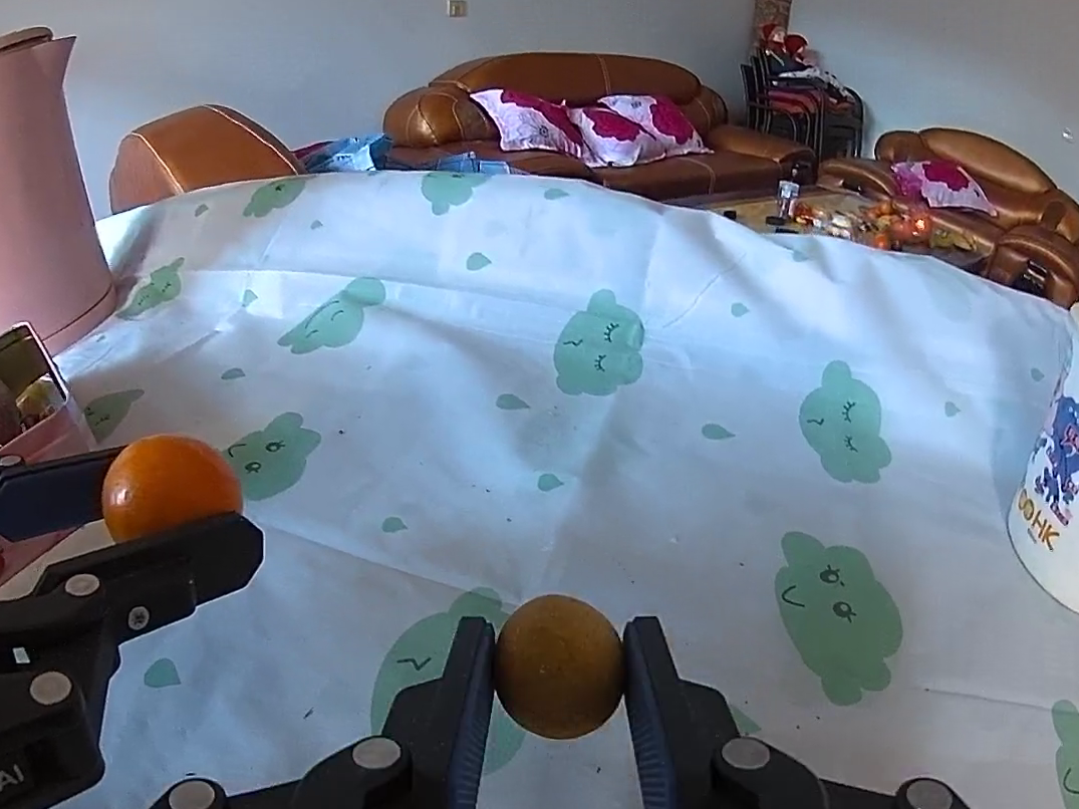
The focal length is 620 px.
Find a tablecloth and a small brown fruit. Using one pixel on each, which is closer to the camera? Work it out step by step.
Tablecloth: at (646, 428), depth ≈ 24.8 cm
Small brown fruit: at (559, 666), depth ≈ 10.7 cm
Comparison: 10.7 < 24.8
Closer: small brown fruit
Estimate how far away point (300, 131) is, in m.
2.106
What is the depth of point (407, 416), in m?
0.249
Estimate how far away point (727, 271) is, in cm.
28.5
